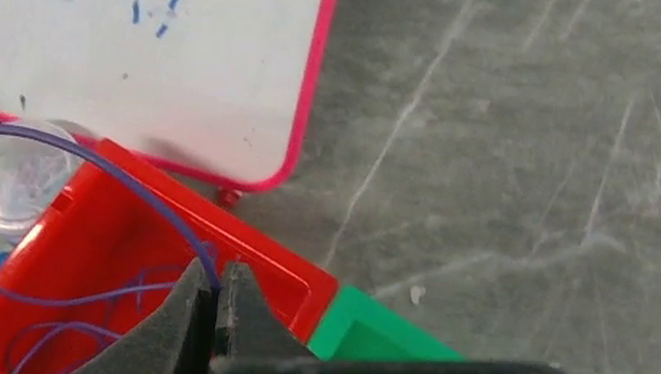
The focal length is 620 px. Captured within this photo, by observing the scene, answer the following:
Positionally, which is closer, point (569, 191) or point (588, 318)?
point (588, 318)

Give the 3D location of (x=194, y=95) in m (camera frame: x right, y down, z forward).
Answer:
(-0.063, -0.043, 0.283)

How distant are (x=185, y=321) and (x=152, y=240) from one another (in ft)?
0.767

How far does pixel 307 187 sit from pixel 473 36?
144 millimetres

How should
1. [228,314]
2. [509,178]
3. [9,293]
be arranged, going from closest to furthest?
[228,314] < [9,293] < [509,178]

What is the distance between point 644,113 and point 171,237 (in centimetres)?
28.4

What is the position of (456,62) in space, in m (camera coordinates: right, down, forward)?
(0.074, -0.075, 0.388)

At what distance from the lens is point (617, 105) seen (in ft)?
1.282

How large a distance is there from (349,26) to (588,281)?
0.198 m

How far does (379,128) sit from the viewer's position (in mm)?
366

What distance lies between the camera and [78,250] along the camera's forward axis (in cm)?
27.2

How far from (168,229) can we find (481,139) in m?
0.185

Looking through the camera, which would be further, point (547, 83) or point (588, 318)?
point (547, 83)

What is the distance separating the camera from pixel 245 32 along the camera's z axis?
26.6 cm

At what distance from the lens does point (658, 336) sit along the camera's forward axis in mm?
344

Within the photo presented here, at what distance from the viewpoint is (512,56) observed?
39.4 cm

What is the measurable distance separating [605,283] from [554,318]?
0.036 metres

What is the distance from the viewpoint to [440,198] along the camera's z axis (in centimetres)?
35.6

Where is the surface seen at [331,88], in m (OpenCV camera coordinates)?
(0.000, -0.058, 0.372)

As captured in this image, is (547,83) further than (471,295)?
Yes

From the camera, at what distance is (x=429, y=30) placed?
394 mm

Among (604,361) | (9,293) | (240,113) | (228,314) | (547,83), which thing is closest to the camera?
(228,314)

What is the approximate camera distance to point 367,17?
1.287ft
